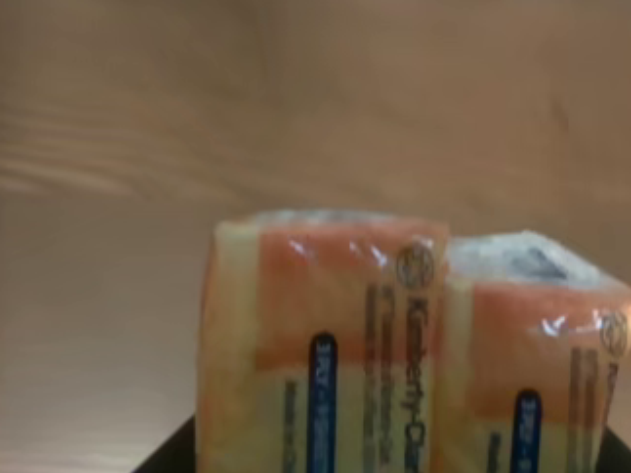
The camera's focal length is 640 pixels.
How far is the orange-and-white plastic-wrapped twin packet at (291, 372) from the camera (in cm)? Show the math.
True size ≈ 2.6 cm
Endpoints: (200, 366), (431, 382)
Size in the image = sqrt((431 - 200)^2 + (382 - 366)^2) = 232 px
Depth = focal length * true size / size in the image = 640 * 2.6 / 232 = 7.2 cm
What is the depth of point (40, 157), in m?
0.429
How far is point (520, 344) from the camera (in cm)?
7.1
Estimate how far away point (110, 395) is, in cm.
41.3
